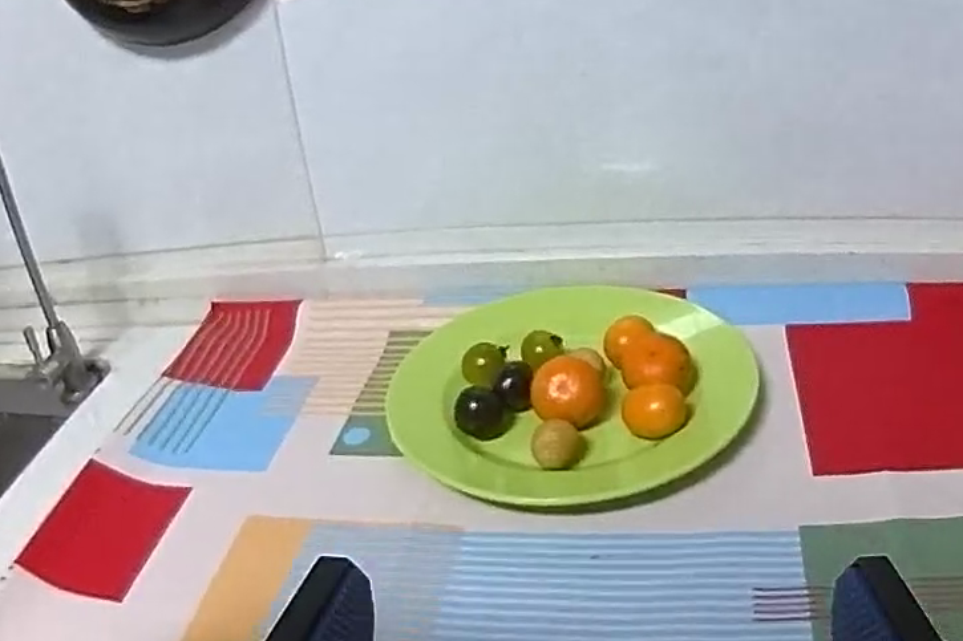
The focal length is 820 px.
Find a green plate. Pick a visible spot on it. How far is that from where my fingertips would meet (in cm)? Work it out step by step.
Where the fingertips would meet: at (609, 571), depth ≈ 12.9 cm
Green plate: at (698, 443), depth ≈ 42.0 cm
Ahead = object depth − fingertip depth = 42.0 − 12.9 = 29.1 cm
Right of the fingertips ≈ 4.8 cm
Down from the fingertips ≈ 1.4 cm
Distance = √(ahead² + right² + down²) = √(29.1² + 4.8² + 1.4²) = 29.5 cm
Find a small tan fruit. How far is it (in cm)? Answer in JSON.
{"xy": [554, 450], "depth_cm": 42.2}
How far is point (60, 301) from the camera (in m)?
0.62
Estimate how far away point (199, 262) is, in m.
0.60
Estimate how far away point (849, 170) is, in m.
0.53
